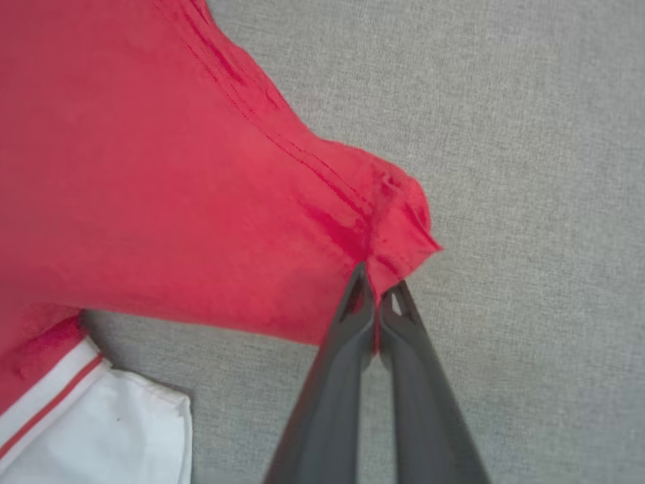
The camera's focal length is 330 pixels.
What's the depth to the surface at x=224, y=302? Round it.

17 cm.

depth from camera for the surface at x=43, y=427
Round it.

15 cm.

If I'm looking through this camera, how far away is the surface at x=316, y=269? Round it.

17 cm.

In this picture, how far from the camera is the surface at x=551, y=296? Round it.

16 cm.

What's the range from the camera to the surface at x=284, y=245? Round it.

17 cm.

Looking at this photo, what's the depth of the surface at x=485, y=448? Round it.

16 cm.

